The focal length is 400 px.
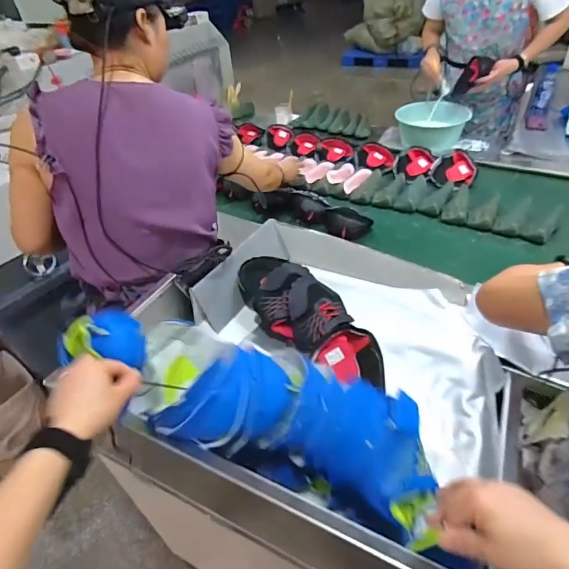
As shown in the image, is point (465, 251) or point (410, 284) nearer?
point (410, 284)

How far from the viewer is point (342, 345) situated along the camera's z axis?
0.830 metres

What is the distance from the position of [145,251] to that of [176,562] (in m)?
1.027

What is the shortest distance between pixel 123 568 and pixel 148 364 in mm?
1064

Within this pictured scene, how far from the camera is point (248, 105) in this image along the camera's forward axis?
2.418 m

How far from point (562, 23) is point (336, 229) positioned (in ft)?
4.073

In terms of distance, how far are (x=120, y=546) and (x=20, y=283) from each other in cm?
91.8

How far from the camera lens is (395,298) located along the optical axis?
1.052 m

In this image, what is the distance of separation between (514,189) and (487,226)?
284mm

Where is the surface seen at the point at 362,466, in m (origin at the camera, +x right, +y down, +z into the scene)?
(0.097, 0.226, 0.496)

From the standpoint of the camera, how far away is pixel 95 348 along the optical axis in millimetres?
476

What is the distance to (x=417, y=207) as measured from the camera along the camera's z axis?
4.558 ft

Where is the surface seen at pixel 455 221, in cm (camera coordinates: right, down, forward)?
(57.3, -21.1, 133.5)

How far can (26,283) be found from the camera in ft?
4.187

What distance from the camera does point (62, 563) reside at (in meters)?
1.307

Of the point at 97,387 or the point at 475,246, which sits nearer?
the point at 97,387

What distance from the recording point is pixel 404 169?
5.322 feet

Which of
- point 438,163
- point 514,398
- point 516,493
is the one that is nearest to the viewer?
point 516,493

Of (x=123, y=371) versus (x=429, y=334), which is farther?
(x=429, y=334)

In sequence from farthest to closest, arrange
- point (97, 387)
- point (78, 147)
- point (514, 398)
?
point (78, 147) → point (514, 398) → point (97, 387)

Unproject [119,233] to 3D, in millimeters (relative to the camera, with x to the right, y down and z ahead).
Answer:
(-352, -109, 852)

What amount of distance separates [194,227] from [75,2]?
1.546ft

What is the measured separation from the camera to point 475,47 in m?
1.673
